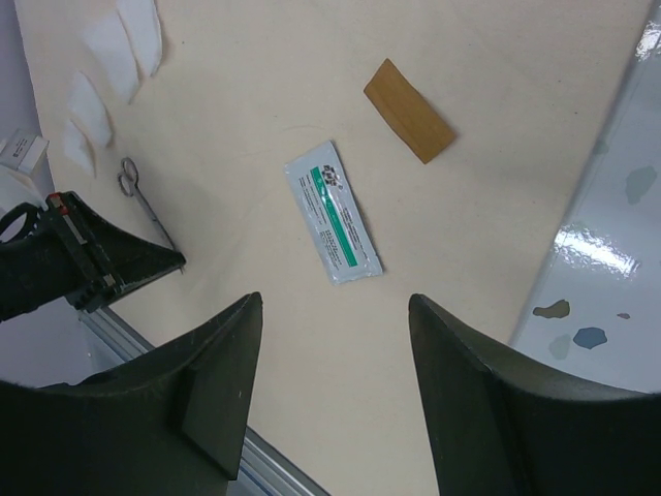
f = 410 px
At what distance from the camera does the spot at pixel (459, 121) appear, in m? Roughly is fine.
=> 0.21
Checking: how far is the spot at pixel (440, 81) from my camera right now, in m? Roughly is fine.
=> 0.21
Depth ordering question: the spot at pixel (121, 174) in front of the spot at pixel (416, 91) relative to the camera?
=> no
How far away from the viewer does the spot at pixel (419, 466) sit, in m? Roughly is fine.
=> 0.31
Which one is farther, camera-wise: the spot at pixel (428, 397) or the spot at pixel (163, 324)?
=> spot at pixel (163, 324)
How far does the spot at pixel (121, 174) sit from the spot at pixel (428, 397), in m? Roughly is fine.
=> 0.44
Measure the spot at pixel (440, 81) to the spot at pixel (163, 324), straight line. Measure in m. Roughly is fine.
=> 0.44
